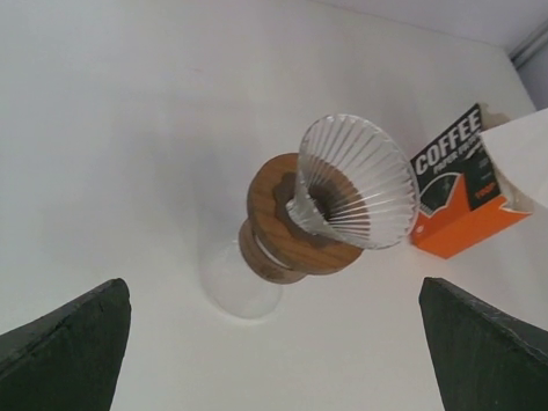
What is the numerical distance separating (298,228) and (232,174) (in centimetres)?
20.2

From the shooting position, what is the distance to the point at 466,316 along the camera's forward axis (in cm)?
11.3

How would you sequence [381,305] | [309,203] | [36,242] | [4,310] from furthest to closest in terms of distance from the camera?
[381,305], [36,242], [4,310], [309,203]

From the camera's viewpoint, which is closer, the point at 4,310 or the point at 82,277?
the point at 4,310

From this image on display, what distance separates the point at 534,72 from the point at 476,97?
23.3 cm

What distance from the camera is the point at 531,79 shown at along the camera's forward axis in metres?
0.97

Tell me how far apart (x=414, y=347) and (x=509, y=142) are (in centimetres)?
23.9

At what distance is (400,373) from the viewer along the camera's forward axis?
1.658 feet

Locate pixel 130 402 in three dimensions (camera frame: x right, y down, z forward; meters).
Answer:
(-0.114, 0.156, 0.387)

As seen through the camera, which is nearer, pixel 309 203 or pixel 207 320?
pixel 309 203

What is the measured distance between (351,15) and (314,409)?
0.60 metres

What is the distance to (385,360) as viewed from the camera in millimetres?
505

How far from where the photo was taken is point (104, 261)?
43.6 centimetres

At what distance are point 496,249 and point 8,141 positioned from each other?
59.3 centimetres

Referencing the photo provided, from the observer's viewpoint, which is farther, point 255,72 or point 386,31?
point 386,31

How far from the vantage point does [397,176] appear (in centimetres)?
35.5

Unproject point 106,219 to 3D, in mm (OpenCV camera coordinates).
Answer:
(-153, 13, 456)

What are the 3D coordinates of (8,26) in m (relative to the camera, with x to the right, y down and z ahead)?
(-0.270, -0.182, 0.516)

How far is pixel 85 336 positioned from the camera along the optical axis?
11.3 cm

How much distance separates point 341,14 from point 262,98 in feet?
0.86

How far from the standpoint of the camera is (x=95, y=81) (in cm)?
52.7

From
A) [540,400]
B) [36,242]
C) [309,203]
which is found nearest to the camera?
[540,400]

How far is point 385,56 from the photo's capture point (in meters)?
0.78
